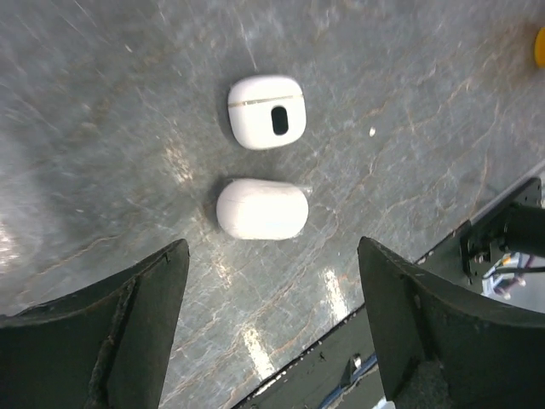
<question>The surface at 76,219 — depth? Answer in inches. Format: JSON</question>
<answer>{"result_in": 7}</answer>
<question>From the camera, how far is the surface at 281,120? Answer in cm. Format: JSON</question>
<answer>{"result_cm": 21}</answer>
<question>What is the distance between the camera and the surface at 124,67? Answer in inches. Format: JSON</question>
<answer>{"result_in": 7}</answer>
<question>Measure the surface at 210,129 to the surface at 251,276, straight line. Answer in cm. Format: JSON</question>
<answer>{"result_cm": 11}</answer>
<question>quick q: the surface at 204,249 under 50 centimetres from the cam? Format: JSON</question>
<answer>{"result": true}</answer>
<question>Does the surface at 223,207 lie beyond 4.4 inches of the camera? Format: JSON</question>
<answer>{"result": true}</answer>
